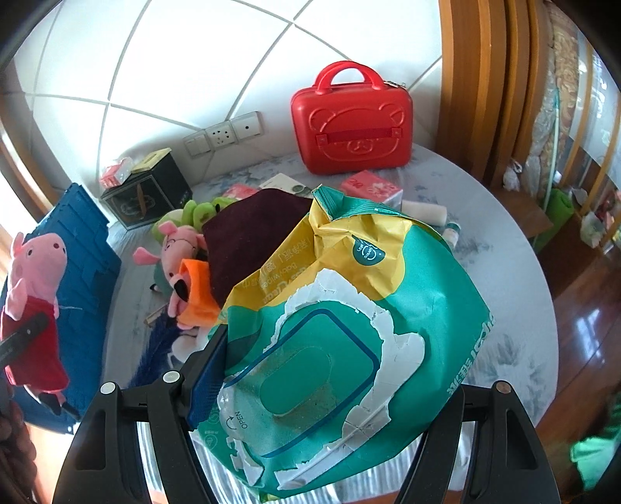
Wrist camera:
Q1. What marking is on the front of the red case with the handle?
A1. A raised bear face

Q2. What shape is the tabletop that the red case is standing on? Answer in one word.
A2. Round

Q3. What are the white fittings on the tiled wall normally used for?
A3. They are normally used for plugging in electrical devices to power them.

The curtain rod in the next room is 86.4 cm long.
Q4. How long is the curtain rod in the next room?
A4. The curtain rod in the next room is 86.4 cm long.

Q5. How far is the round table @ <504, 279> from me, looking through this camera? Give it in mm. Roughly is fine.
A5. 350

